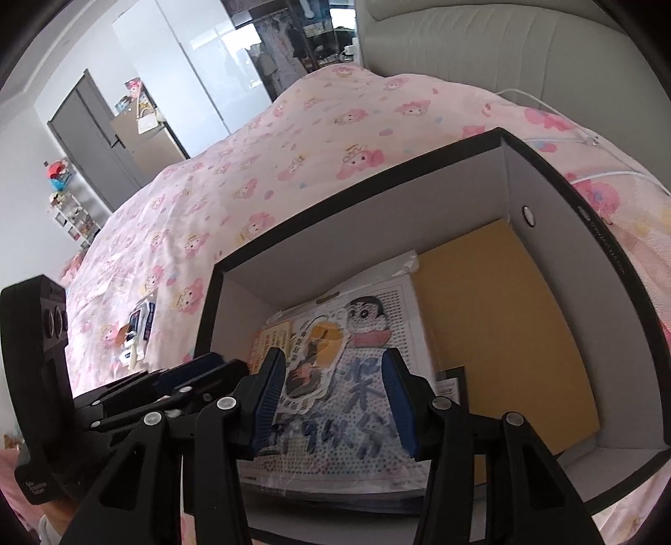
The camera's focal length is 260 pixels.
Depth of the cartoon sticker near <313, 363> from the viewer? No need to be exact. Write numbers in words.
=> Twenty centimetres
Distance from camera to the tan board near <503, 327>: does it exceed 30 centimetres?
=> No
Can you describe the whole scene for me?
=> A black gripper reaches over an open grey fabric box with black trim, which sits on a bed covered in pink cartoon-print bedding. Inside the box are a clear plastic packet with decorated, dotted sheets and a flat brown piece that looks like cardboard or an envelope. Behind the bed are a pale padded headboard, white cabinets, a grey door and some hanging clothes.
How much distance separates the camera from the dotted sheet near <361, 415>? No need to be exact. Write numbers in words.
=> Fifteen centimetres
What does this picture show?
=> It shows an open gripper above a grey storage box holding a plastic packet and a flat brown item, on a bed with pink bedding.
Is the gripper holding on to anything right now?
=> No, its jaws are open and empty.
